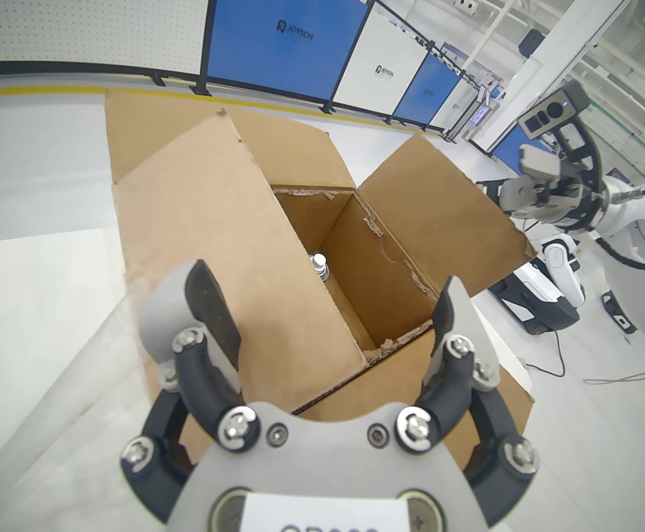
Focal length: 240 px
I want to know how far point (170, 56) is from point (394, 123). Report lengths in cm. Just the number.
323

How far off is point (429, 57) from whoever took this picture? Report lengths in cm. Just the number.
303

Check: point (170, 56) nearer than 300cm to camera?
Yes

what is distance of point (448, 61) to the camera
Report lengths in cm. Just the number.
329

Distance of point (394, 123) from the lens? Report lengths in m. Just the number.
3.81

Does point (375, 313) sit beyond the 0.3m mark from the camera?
Yes

